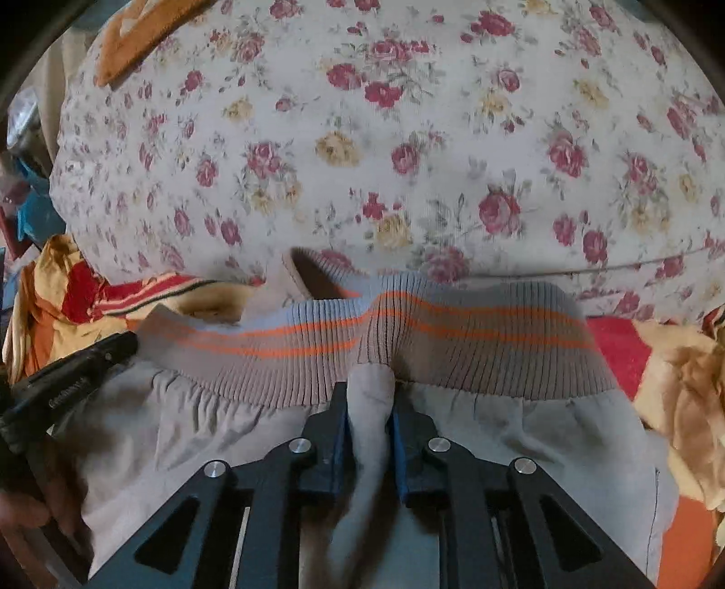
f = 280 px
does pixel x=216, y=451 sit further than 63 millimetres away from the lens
Yes

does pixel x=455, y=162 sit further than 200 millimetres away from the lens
No

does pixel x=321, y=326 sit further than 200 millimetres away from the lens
No

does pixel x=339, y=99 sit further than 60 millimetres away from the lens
Yes

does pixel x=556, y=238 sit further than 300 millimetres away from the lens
No

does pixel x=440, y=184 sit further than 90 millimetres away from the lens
Yes

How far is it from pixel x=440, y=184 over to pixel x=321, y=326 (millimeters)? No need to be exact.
103 millimetres

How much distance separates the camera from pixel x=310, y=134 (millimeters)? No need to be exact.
149 millimetres

